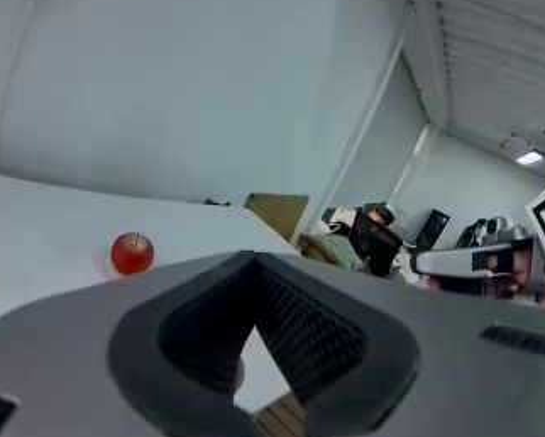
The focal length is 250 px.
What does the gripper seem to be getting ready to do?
Pick up the round fruit

How far from the spot @ (x=131, y=254) is the spot at pixel (x=469, y=82)? Answer in metres.
4.340

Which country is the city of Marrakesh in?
Morocco

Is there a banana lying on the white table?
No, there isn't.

Which object has the greater depth, the spot at pixel (x=437, y=280) or the spot at pixel (x=275, y=337)?
spot at pixel (x=437, y=280)

How far away does the spot at pixel (x=366, y=80) sit from the point where this was shot? Answer in metres.
1.562

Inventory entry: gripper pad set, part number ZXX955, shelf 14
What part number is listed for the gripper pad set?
The part number listed is ZXX955.

Which one's nearer, the spot @ (x=131, y=254) or the spot at pixel (x=469, y=82)?
spot @ (x=131, y=254)

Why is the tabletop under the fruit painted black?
It isn't black; it's white.

